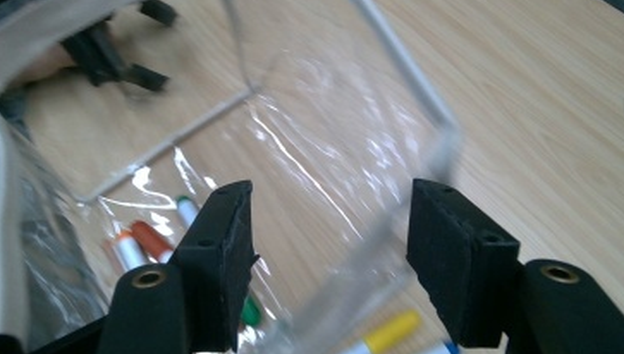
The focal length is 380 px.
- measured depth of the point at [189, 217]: 33 cm
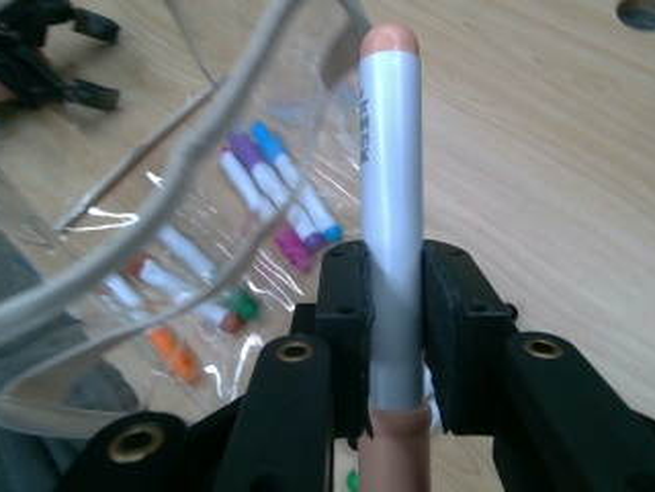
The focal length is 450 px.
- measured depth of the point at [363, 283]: 9 cm
